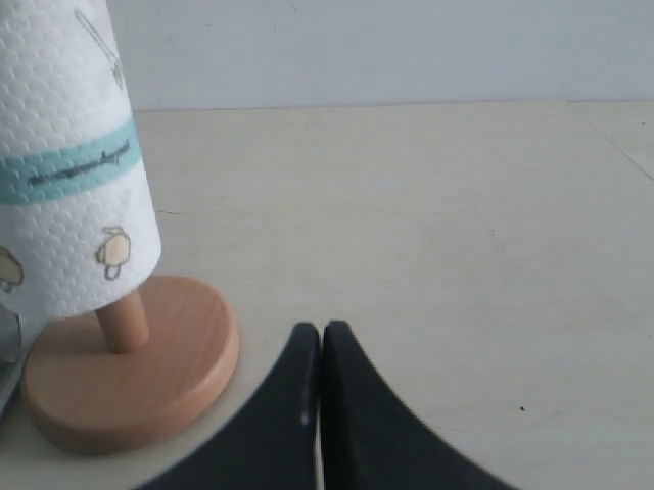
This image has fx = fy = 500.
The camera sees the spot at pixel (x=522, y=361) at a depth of 13.0 inches.
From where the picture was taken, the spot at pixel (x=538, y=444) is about 11.1 inches away.
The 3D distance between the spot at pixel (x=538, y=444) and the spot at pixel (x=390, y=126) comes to 16.7 inches.
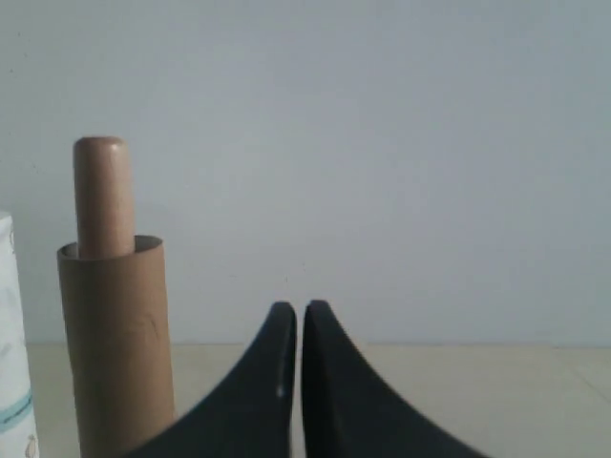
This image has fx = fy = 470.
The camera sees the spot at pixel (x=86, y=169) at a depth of 8.5 inches.
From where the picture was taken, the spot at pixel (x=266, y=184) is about 25.1 inches away.
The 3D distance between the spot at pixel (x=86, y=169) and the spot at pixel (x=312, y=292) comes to 19.5 inches.
